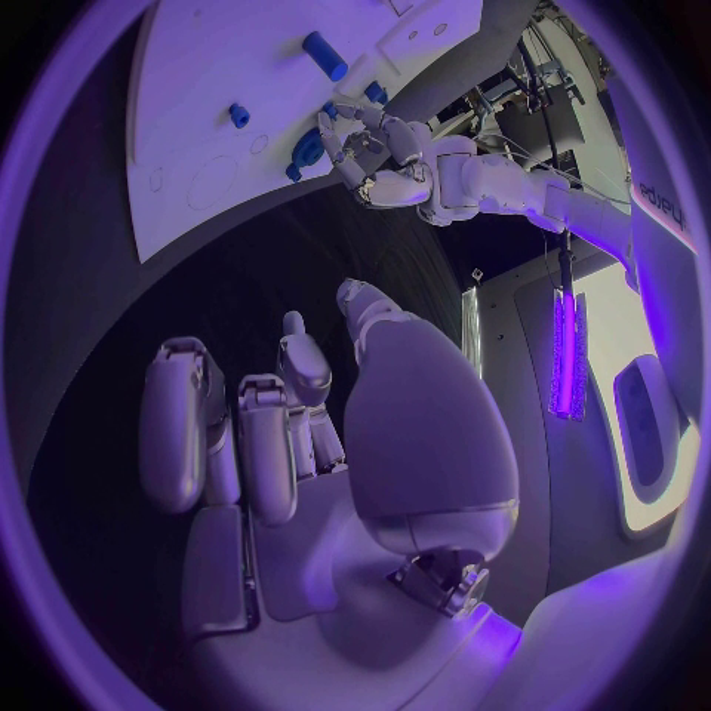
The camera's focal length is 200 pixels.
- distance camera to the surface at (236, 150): 6 in.
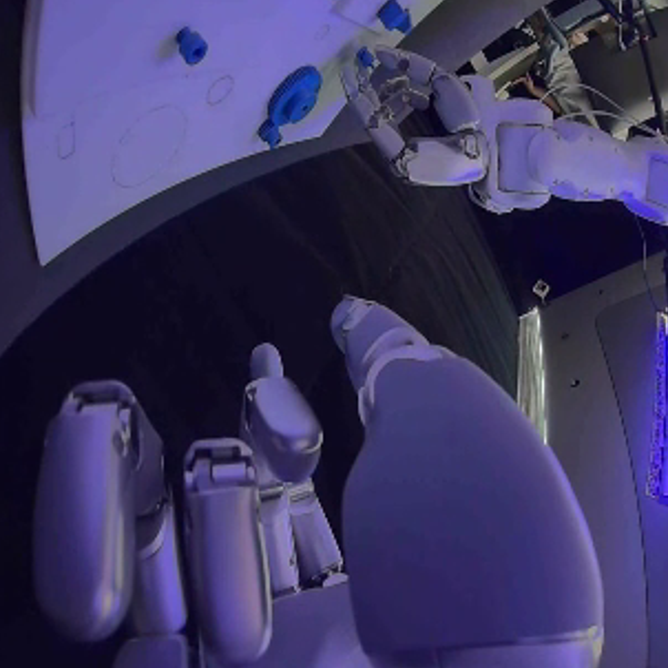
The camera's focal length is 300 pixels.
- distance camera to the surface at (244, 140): 12 in.
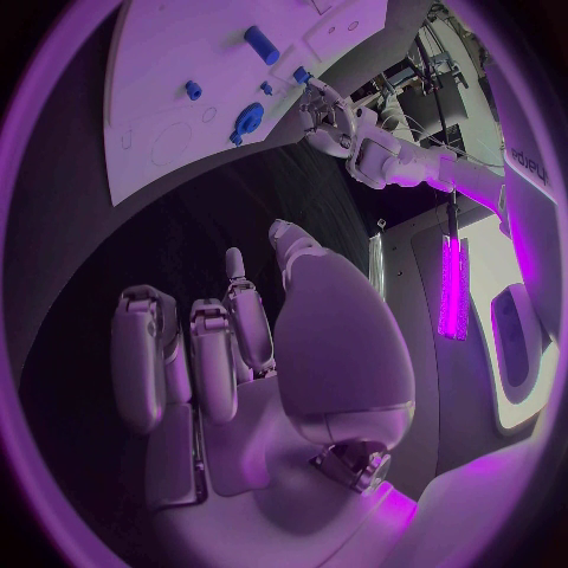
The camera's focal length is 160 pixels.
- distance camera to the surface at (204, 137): 8 in.
